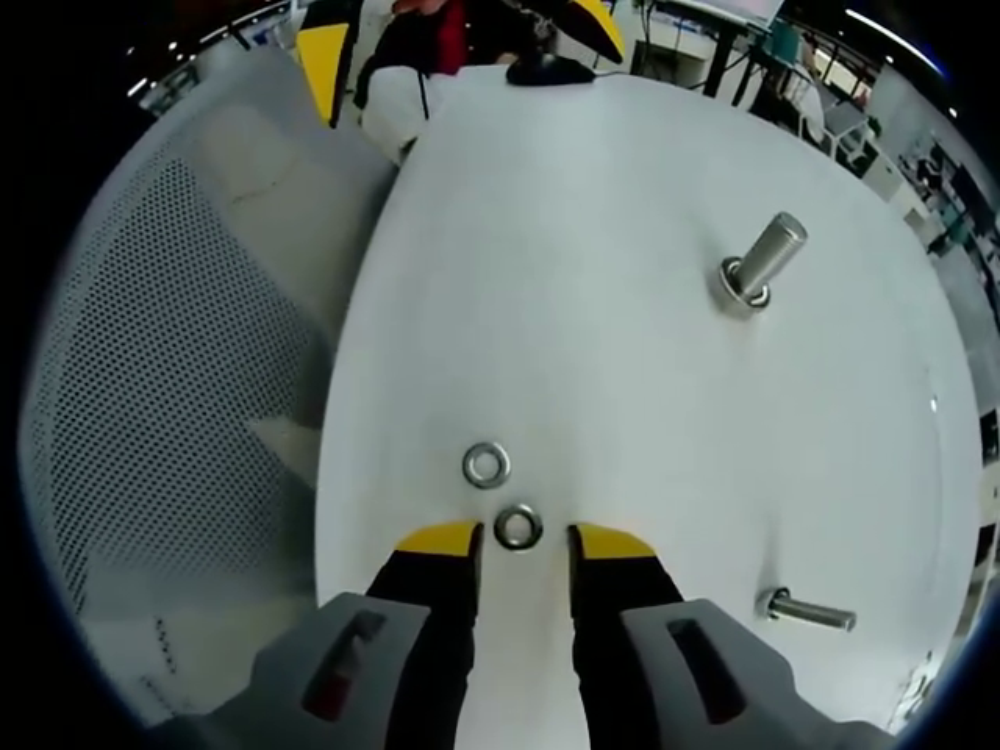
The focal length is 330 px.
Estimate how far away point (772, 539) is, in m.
0.108
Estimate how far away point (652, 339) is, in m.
0.145
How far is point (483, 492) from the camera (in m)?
0.123
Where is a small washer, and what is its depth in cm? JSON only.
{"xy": [485, 449], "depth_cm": 12.9}
